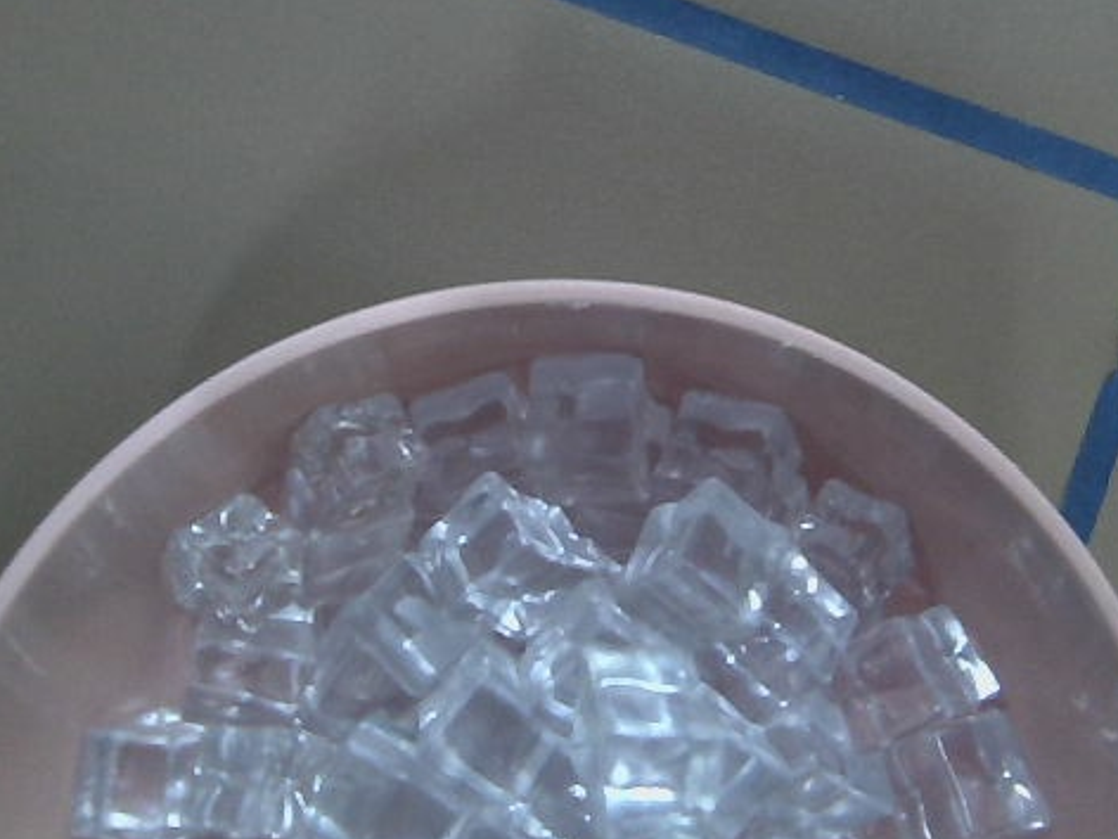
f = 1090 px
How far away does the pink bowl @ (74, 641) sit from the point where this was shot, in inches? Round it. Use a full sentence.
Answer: The pink bowl @ (74, 641) has a depth from the camera of 7 inches.
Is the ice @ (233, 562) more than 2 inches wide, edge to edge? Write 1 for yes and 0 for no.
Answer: 0
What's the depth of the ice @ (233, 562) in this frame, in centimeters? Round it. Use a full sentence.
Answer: The distance from the camera to the ice @ (233, 562) is 21 centimeters.
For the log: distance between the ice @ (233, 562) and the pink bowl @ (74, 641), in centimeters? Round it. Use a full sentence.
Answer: The real-world distance between the ice @ (233, 562) and the pink bowl @ (74, 641) is approximately 3 centimeters.
